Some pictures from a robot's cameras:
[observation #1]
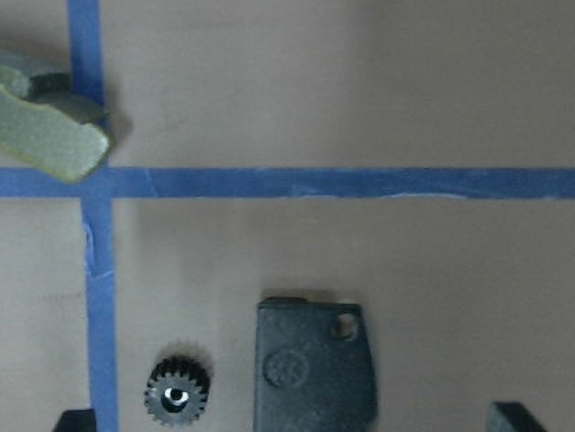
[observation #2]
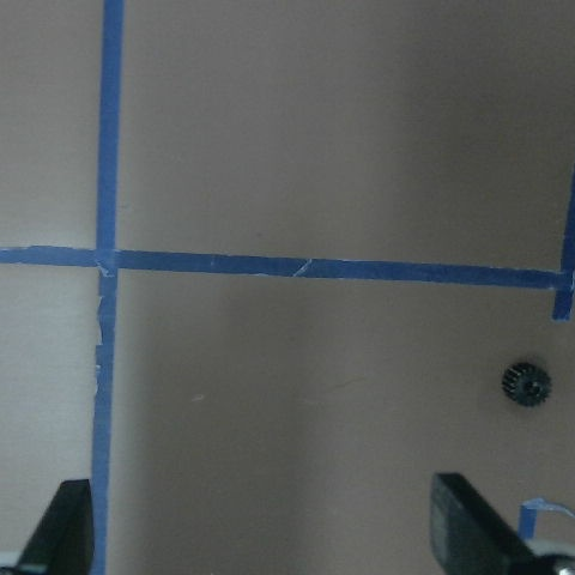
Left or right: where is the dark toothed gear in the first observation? left
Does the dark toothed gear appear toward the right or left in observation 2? right
